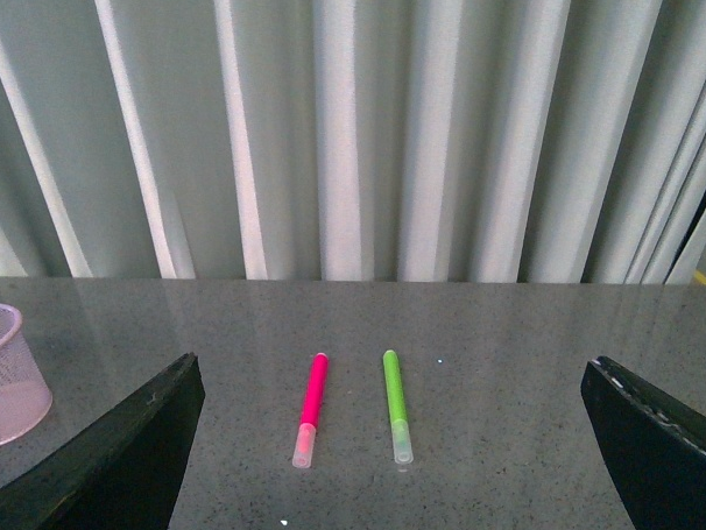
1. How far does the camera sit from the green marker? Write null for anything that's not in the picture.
Around 44.2 cm
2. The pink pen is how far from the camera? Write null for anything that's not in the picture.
Around 43.9 cm
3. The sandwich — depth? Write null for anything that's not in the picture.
null
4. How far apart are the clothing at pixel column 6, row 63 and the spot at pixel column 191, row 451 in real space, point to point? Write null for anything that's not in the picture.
null
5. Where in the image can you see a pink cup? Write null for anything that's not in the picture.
column 2, row 382
